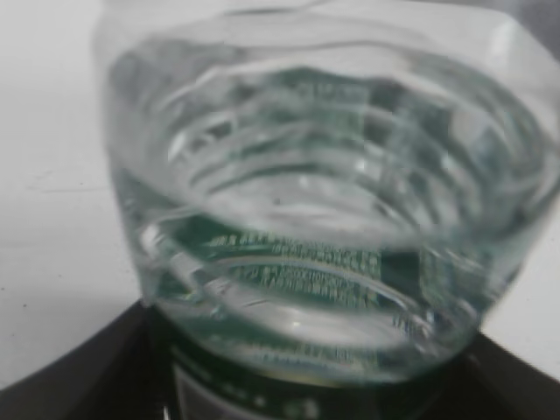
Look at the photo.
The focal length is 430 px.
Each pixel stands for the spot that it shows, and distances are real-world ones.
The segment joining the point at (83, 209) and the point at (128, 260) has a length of 0.043 m.
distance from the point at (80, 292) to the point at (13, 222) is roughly 0.057 m
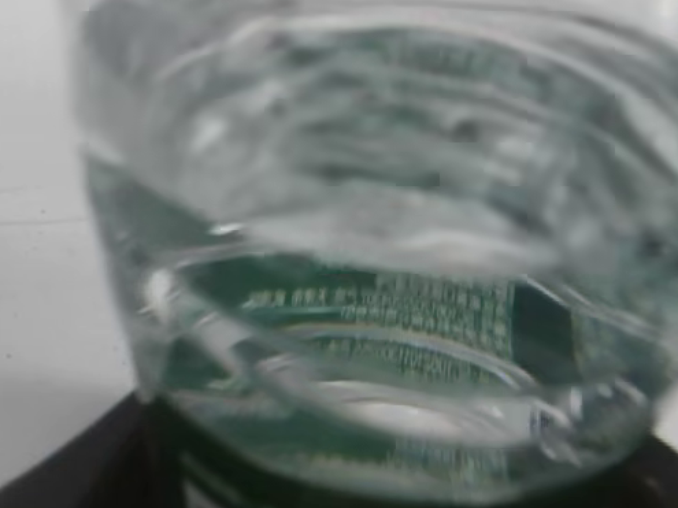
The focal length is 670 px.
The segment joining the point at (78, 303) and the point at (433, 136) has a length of 0.152 m.
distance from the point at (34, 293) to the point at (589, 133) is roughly 0.221 m
